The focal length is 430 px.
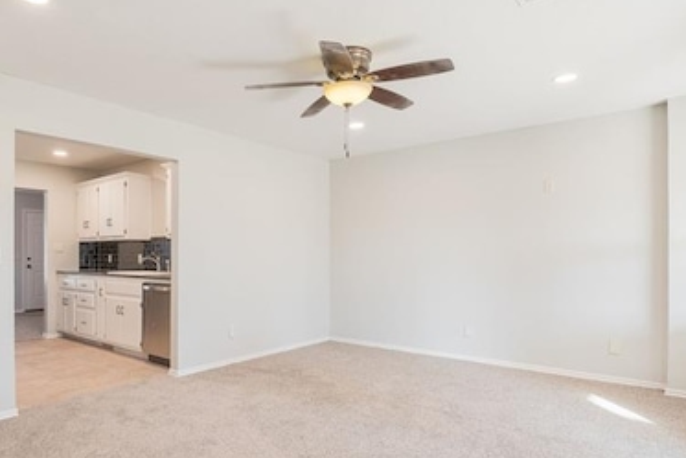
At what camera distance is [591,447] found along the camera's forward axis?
2.68 metres

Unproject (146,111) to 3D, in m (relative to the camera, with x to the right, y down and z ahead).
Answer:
(-1.76, -1.03, 3.67)

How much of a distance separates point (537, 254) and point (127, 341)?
448 centimetres

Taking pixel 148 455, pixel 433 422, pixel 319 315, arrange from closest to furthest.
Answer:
pixel 148 455 → pixel 433 422 → pixel 319 315

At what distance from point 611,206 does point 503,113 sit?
130cm

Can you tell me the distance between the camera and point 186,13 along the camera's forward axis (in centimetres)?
220

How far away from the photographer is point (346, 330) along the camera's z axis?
5.69 m

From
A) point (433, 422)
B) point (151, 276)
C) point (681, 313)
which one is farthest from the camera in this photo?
point (151, 276)

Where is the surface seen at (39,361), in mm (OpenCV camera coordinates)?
(-3314, 1443, 4213)

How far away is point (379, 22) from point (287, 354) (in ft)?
12.0

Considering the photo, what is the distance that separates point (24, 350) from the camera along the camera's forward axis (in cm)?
468

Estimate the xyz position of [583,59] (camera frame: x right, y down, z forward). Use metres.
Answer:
(1.51, -1.07, 3.06)

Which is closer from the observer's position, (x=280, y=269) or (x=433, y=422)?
(x=433, y=422)

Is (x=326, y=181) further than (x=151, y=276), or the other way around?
(x=326, y=181)

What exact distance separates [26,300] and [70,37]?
7201 mm

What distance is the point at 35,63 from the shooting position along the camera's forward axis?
265 centimetres

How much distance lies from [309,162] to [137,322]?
113 inches

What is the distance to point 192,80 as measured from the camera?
302 centimetres

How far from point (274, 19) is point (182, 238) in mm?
2361

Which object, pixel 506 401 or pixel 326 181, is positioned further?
pixel 326 181

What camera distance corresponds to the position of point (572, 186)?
4403 millimetres

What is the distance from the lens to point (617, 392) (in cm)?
378

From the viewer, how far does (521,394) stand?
3.66 m
